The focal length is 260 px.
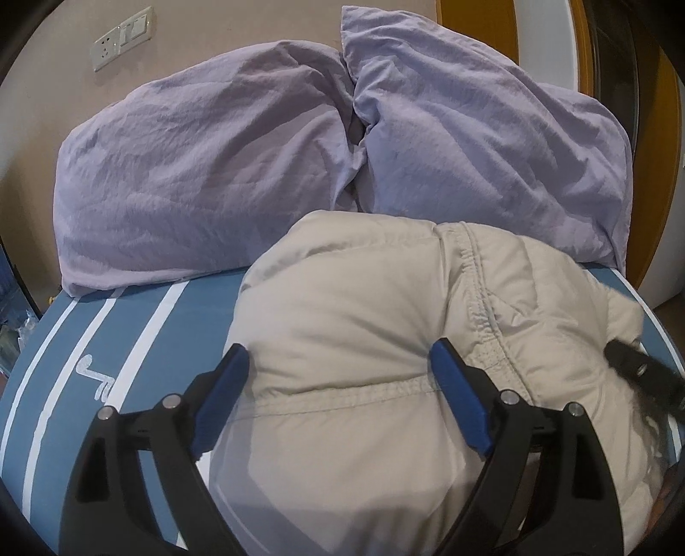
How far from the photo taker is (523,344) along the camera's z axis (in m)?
0.10

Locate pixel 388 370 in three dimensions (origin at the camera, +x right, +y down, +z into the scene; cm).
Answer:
(2.1, 4.0, 10.9)

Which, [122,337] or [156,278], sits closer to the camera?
[122,337]

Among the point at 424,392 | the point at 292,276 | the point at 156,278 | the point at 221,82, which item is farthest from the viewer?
the point at 156,278

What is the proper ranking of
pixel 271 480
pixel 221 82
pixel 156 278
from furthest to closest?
1. pixel 156 278
2. pixel 221 82
3. pixel 271 480

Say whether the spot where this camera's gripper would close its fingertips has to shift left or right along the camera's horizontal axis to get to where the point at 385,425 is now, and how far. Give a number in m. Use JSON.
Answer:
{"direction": "right", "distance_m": 0.018}

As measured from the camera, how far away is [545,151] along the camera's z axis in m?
0.24

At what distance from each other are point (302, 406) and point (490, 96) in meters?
0.36

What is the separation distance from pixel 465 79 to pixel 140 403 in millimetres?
504

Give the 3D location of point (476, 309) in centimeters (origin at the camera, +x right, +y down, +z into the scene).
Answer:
(6.6, 1.4, 11.6)

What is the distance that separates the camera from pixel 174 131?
0.24m

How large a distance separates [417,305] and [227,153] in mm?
273

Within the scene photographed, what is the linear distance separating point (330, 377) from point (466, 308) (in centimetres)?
7.2

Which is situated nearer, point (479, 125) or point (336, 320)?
point (336, 320)

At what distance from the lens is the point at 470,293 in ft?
0.39

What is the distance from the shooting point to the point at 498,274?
0.393 ft

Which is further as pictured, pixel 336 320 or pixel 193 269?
pixel 193 269

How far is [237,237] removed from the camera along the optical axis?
0.31 m

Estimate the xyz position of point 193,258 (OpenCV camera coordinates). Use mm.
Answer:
(-201, -28, 317)

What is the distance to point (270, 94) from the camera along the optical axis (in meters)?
0.25

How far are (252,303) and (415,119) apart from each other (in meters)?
0.27

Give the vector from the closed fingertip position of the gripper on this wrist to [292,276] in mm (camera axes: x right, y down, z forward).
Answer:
(-24, -36, 0)

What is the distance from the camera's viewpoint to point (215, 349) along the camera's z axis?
23.8cm

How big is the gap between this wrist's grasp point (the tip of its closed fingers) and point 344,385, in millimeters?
28

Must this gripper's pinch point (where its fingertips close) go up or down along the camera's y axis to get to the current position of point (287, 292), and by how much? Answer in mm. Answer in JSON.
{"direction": "up", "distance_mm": 28}

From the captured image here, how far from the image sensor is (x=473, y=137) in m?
0.25

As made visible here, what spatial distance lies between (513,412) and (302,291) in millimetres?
102
